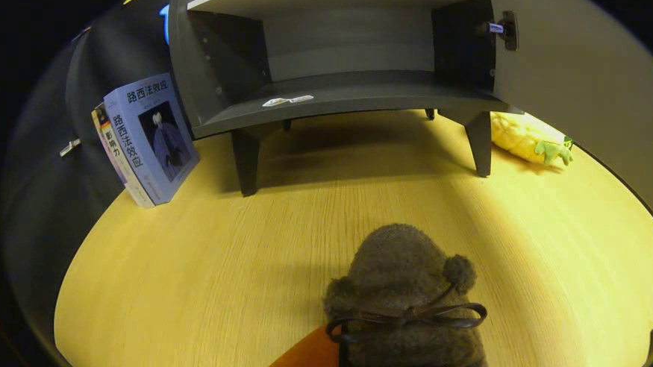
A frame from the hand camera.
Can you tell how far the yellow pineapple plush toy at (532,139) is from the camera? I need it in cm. 27.1 centimeters
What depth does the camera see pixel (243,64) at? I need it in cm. 35.1 centimeters
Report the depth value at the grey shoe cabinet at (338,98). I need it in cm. 24.3 centimeters
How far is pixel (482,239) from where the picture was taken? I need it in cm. 20.5 centimeters
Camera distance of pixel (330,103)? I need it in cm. 23.7 centimeters
